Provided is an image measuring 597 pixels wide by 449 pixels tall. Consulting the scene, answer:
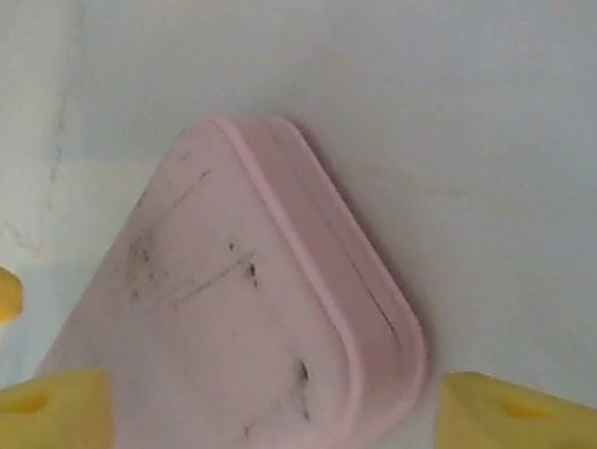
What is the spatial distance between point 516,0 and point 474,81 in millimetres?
19

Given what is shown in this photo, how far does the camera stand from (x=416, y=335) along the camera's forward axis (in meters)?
0.165

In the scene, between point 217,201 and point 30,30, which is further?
point 30,30

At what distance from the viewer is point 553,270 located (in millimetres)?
142

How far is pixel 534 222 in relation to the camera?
144 millimetres

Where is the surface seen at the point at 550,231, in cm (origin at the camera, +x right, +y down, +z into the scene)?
(5.0, 0.1, 14.1)

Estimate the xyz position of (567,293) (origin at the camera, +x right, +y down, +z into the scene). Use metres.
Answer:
(0.053, 0.013, 0.140)

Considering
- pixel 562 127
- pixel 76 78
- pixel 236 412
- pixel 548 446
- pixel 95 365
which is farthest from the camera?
pixel 76 78

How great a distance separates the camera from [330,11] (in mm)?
180

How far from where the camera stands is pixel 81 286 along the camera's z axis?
302 millimetres

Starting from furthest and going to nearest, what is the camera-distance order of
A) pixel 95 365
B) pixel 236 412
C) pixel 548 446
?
pixel 95 365 > pixel 236 412 > pixel 548 446

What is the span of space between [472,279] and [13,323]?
28.6 centimetres

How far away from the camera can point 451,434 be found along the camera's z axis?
92 millimetres

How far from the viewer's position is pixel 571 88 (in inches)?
5.32

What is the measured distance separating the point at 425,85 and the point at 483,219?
34 mm

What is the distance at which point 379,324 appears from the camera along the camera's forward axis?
16.0cm

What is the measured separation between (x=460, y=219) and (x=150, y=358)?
10.0cm

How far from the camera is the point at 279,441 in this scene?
0.543ft

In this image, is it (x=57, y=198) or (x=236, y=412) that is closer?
(x=236, y=412)

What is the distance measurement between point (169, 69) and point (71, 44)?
0.273 ft

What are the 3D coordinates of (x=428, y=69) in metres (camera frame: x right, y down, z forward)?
(0.030, -0.036, 0.159)

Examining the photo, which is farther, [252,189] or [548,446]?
[252,189]
